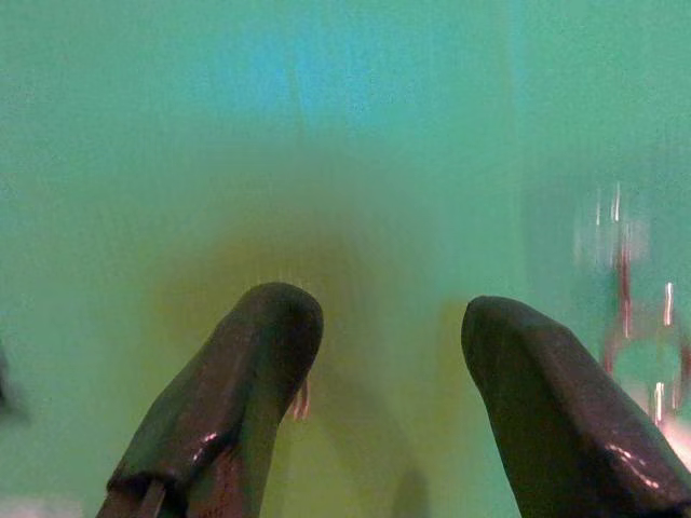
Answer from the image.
1. Give the depth of point (510, 77) relative to the camera. In cm, please.
11
2. I want to know how far point (471, 204) is from the camera. In cm, please.
12
3. 5 cm — is point (323, 284) closer than that to the camera? Answer yes or no.
No
4. distance from point (578, 112) to point (471, 204) (cm)?
4
5. From this vantage point, how far off is point (674, 208) (cm)?
13
